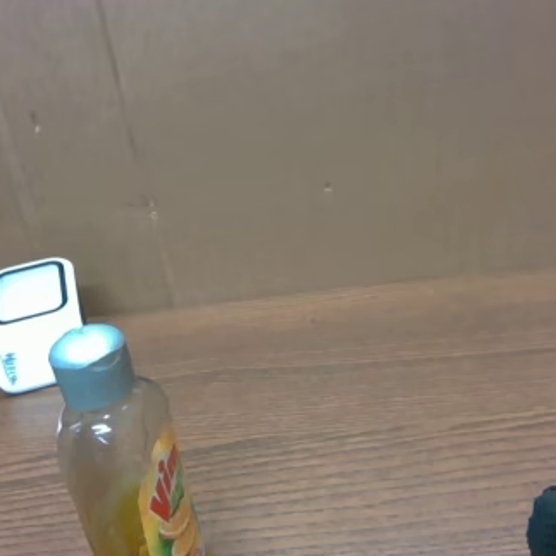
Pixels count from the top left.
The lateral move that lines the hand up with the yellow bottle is 6cm left.
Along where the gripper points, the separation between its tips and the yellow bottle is 11cm.
